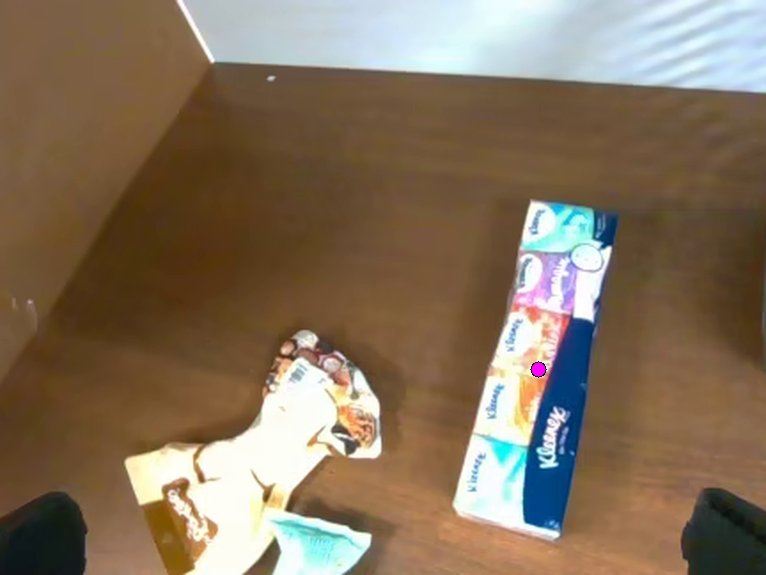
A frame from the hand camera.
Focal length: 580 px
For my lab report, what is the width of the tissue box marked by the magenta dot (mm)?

approx. 71mm

